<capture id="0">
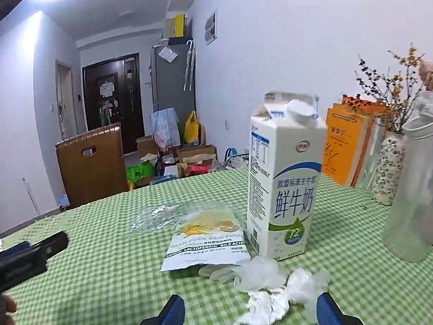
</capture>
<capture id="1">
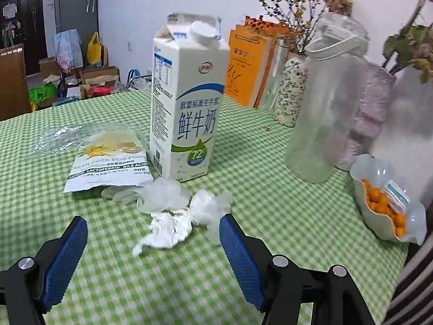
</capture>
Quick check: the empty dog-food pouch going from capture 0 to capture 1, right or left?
left

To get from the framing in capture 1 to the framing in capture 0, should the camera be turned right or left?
left

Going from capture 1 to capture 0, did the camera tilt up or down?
up

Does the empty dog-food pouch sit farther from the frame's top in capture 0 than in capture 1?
yes

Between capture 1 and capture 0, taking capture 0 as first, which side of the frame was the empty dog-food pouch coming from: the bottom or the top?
the bottom

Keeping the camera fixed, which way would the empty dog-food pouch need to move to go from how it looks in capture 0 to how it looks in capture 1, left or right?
left

